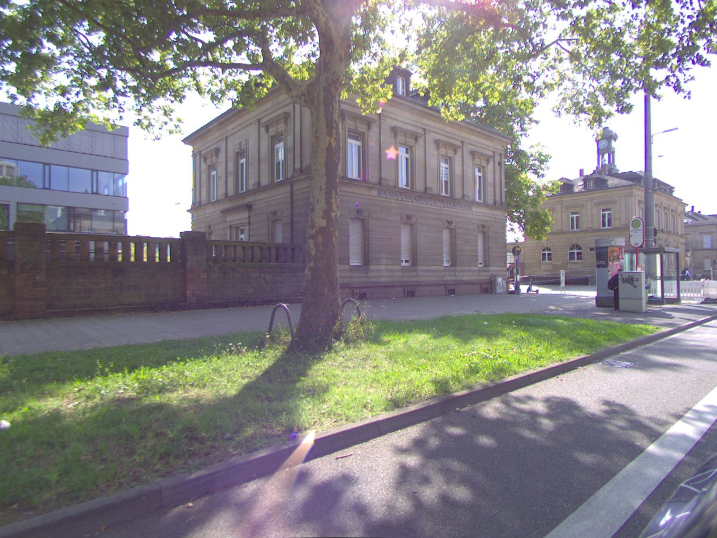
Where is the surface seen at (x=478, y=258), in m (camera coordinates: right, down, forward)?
(7.11, -0.63, 26.80)

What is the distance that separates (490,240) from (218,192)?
16.6 metres

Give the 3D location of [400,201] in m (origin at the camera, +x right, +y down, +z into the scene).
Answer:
(2.10, -3.22, 22.29)

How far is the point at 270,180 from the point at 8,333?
1347 cm

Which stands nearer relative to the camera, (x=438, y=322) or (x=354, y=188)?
(x=438, y=322)

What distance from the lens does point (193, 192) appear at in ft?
91.1

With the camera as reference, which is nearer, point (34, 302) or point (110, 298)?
point (34, 302)

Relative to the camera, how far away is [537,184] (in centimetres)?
3790

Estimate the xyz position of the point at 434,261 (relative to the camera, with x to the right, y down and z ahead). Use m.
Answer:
(4.07, -0.41, 24.03)

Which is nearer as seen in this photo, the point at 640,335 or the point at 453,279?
the point at 640,335

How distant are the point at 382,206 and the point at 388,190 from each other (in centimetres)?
90

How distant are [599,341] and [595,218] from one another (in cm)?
4789

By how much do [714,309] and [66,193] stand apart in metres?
48.3

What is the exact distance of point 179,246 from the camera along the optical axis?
49.5ft

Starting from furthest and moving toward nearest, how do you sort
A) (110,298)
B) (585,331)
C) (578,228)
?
(578,228) → (110,298) → (585,331)

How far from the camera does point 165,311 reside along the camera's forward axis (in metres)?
14.1

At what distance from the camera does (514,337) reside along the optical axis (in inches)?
361

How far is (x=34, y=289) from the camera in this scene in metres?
11.9

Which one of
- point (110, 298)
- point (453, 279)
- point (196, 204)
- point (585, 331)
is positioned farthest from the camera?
point (196, 204)

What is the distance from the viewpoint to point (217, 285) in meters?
15.6

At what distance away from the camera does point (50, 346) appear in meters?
7.84

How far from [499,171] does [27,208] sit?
40.7 metres

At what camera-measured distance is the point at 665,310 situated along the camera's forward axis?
1627cm
